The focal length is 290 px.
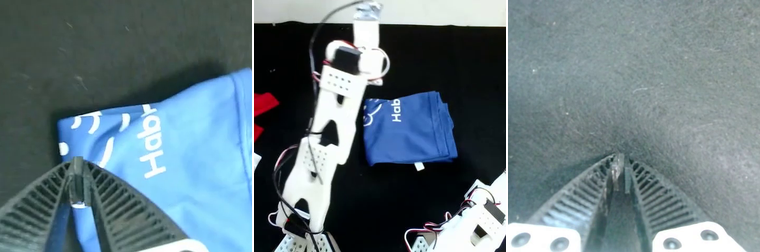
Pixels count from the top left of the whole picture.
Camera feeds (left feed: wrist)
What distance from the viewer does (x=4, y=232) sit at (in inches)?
3.31

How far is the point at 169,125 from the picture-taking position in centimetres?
23.0

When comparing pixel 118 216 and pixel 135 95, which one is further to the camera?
pixel 135 95

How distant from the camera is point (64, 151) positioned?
0.23m

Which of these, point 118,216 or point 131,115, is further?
point 131,115

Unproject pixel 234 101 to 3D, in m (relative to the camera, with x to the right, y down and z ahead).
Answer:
(0.082, -0.019, 0.229)

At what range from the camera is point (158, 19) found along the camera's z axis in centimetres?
26.8

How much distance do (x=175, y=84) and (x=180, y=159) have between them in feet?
0.22

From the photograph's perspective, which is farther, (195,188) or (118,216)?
(195,188)

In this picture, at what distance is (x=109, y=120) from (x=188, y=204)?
0.295 feet

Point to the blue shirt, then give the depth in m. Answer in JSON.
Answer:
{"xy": [206, 170], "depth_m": 0.233}

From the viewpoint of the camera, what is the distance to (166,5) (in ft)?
0.88

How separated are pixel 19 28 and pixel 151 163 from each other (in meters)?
0.18

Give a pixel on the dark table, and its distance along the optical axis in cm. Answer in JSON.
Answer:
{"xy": [4, 52], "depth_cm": 27.8}

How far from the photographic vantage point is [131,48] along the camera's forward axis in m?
0.27

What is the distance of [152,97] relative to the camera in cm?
25.8

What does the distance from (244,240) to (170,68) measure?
0.15 meters

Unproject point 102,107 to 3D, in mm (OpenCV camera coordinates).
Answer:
(-21, -16, 261)

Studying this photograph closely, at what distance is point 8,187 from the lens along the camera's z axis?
261mm
